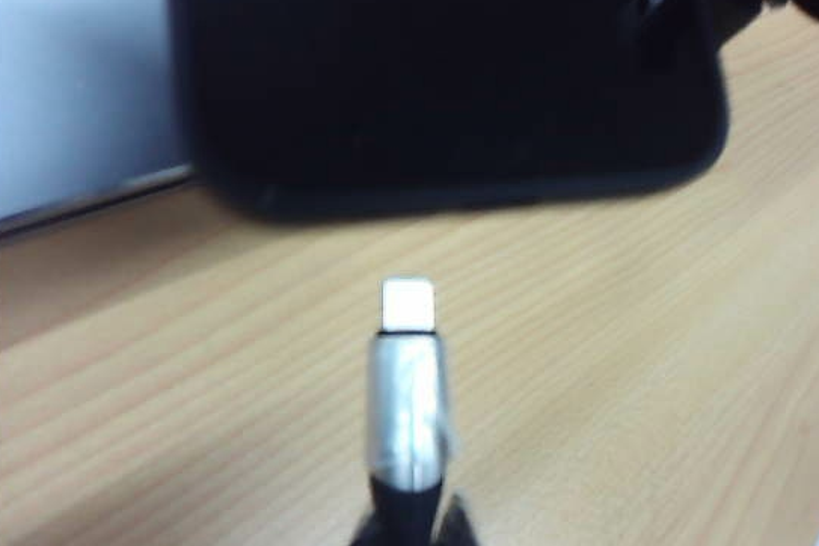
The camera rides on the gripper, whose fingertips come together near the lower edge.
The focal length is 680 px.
Determine the axial distance between the fingertips and the phone at column 444, row 50.
A) 0.027 meters
B) 0.015 meters
Answer: A) 0.027 meters
Sideways, where's the phone at column 444, row 50 compared to the fingertips, in m?
Answer: Right by 0.004 meters
In the image seen by the wrist camera, must the arm shift upward or downward to aim at the phone at column 444, row 50?
A) down
B) up
Answer: B) up
